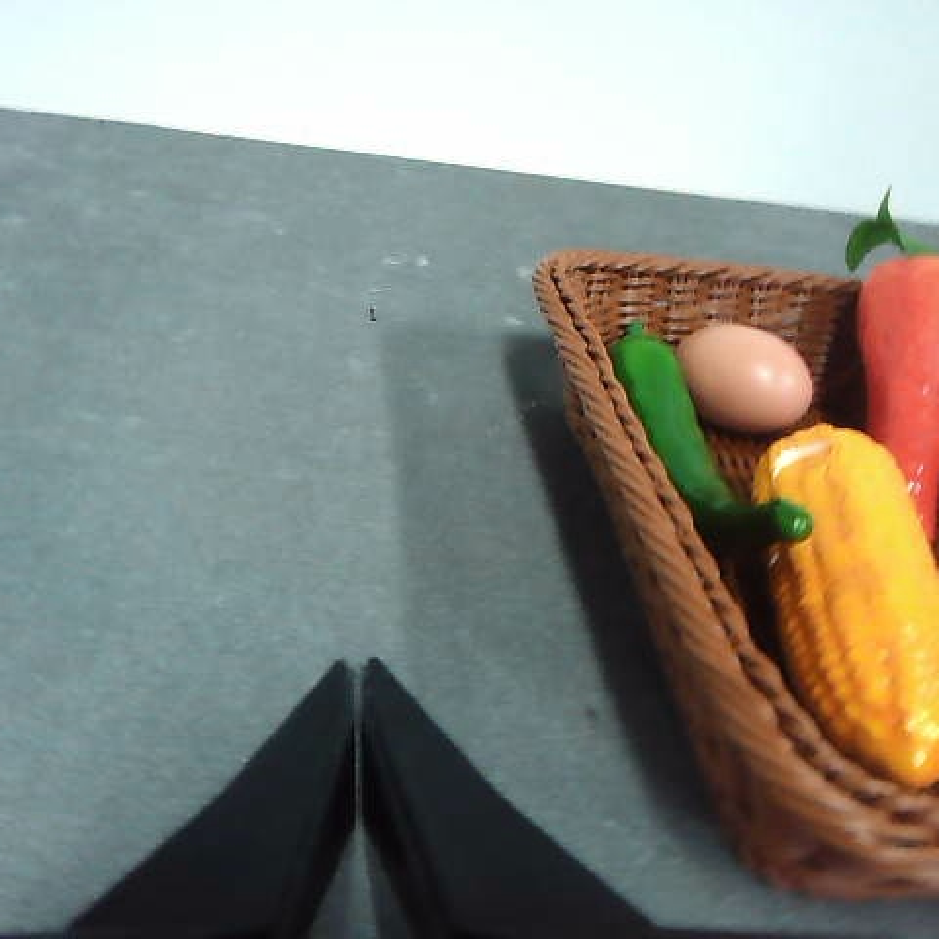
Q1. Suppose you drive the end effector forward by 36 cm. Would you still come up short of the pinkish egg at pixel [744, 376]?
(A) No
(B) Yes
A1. A

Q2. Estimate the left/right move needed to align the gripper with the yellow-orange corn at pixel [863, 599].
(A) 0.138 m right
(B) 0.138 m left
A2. A

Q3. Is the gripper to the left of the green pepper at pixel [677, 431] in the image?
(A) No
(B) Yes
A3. B

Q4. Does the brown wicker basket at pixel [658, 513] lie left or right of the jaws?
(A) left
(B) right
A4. B

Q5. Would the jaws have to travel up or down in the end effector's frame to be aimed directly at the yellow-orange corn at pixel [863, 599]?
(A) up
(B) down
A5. B

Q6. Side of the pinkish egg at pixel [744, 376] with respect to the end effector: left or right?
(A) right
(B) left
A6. A

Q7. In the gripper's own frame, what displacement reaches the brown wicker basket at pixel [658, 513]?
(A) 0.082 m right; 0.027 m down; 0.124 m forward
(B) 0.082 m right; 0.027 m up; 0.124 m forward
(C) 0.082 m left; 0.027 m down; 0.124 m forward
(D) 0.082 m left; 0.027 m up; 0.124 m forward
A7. A

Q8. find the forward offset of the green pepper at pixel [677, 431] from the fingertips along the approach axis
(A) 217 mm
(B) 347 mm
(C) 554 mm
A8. A

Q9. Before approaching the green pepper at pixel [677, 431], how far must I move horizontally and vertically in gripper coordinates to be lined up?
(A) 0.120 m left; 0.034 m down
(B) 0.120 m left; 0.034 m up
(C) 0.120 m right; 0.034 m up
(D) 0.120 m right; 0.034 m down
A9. D

